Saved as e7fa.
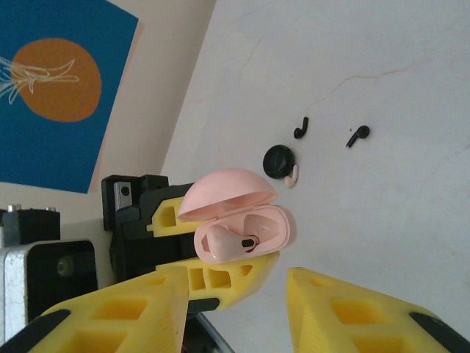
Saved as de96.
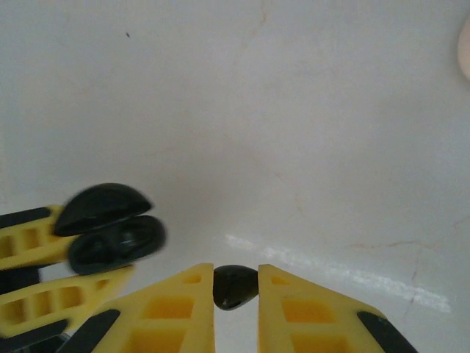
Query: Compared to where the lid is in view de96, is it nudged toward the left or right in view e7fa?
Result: right
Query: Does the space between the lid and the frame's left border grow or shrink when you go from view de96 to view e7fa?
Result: grow
